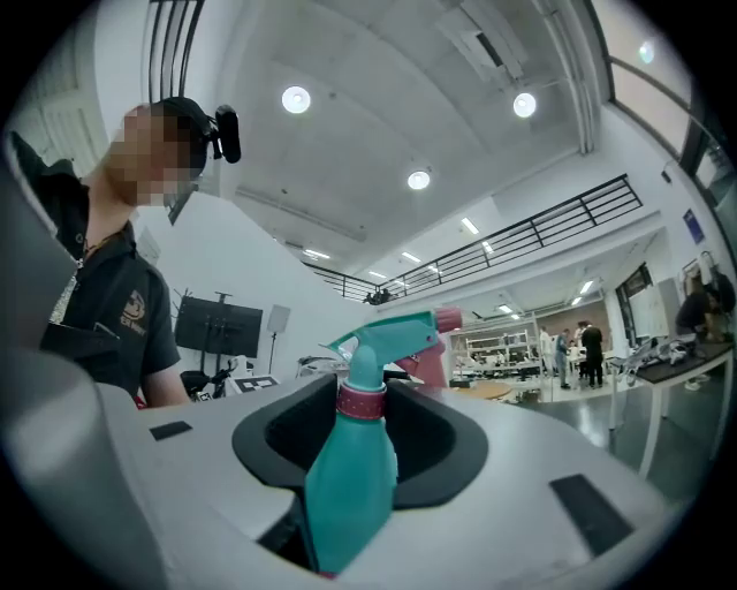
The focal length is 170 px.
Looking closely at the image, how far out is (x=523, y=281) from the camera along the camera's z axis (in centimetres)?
266.6

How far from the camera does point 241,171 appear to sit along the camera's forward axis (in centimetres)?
368.5

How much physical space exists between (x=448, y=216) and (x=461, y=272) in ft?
6.362

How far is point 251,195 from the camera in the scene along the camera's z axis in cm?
441.0

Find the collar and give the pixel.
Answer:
[359,401]

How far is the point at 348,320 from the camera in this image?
3.975 metres

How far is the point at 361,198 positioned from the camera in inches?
186.27

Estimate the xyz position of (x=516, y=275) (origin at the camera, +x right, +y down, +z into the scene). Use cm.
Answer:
(291.0, -31.6, 270.2)

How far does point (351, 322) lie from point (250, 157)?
506.3cm

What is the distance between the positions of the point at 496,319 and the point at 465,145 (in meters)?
4.828

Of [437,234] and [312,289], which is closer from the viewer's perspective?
[312,289]

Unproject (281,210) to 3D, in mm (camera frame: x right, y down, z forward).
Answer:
(-2707, -2685, 5064)

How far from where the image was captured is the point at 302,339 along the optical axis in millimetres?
2924

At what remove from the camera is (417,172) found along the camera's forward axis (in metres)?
3.660

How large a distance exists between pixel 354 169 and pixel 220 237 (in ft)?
11.432

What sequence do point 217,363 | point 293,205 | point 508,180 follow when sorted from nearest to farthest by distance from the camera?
1. point 217,363
2. point 508,180
3. point 293,205

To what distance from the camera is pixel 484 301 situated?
374.4 cm

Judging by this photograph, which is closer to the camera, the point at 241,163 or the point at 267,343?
the point at 267,343
